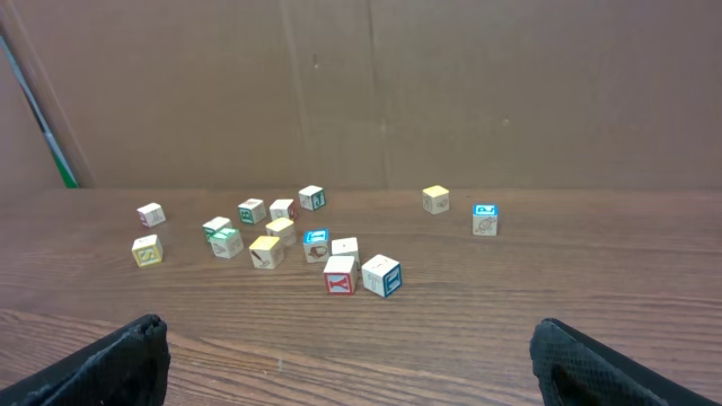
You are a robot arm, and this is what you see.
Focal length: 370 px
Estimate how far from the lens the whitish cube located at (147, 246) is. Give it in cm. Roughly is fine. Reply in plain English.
Measured from the camera, the whitish cube located at (147, 246) is 50 cm away.

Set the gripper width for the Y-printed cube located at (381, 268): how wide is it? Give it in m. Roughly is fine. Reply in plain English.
The span of the Y-printed cube located at (381, 268) from edge to edge is 0.05 m.

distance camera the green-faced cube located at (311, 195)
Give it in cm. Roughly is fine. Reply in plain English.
The z-distance from the camera to the green-faced cube located at (311, 195) is 60 cm.

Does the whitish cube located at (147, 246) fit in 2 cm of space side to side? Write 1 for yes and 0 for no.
0

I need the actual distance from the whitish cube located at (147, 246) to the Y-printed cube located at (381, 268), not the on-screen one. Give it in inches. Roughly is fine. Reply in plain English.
The direct distance between the whitish cube located at (147, 246) and the Y-printed cube located at (381, 268) works out to 13 in.

